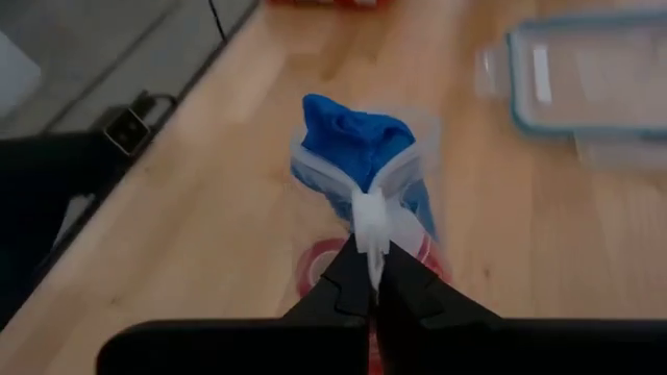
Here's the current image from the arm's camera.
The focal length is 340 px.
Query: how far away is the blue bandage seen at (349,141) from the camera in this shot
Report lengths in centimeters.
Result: 11.5 cm.
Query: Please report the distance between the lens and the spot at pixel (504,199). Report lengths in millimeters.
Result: 271 mm.
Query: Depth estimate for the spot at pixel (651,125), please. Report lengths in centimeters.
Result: 27.4 cm.
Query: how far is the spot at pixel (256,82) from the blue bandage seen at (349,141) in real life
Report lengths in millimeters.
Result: 365 mm.
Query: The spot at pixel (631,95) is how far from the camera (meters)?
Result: 0.299 m.
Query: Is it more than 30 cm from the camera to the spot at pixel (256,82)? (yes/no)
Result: Yes.
